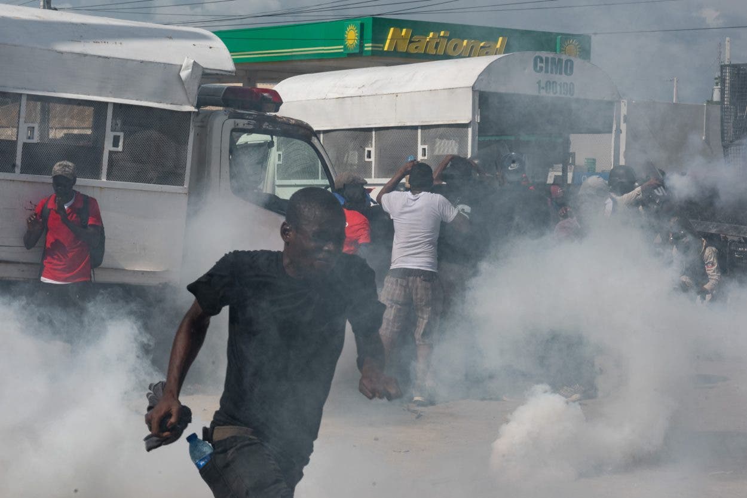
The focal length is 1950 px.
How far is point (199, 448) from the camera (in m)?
6.076
